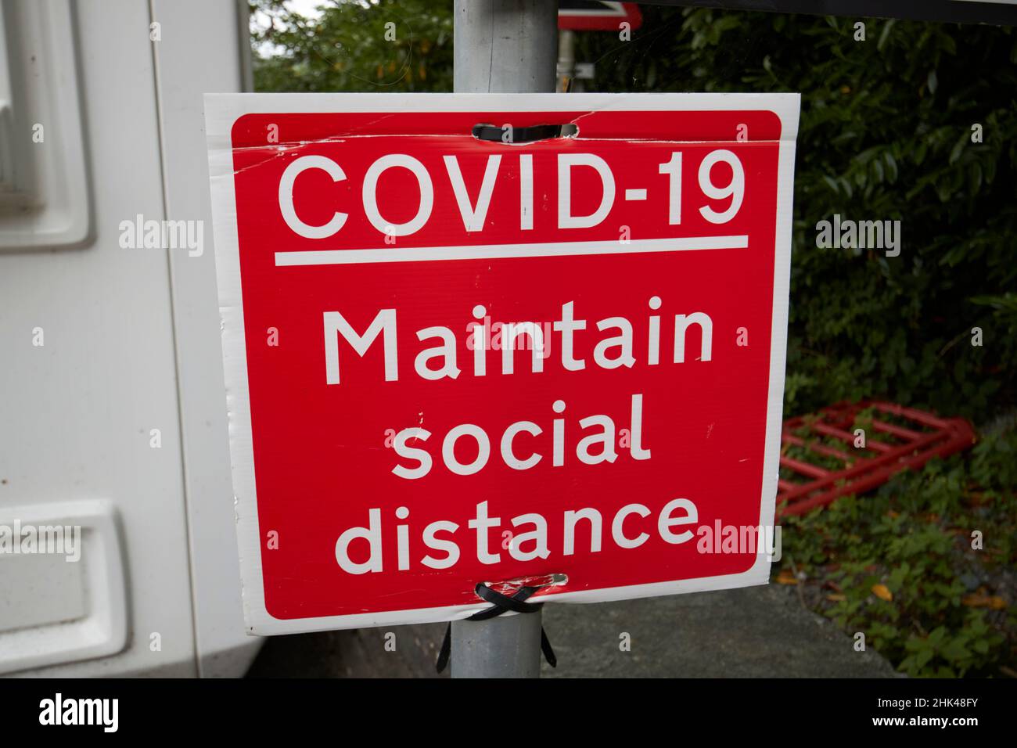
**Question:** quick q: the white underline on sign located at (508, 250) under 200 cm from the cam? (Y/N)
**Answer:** Y.

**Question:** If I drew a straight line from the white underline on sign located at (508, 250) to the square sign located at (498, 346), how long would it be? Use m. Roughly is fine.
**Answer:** 0.08

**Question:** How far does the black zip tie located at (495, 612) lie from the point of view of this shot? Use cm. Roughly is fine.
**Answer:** 125

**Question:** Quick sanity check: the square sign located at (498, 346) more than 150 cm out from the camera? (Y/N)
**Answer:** N.

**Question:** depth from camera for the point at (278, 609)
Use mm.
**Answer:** 1247

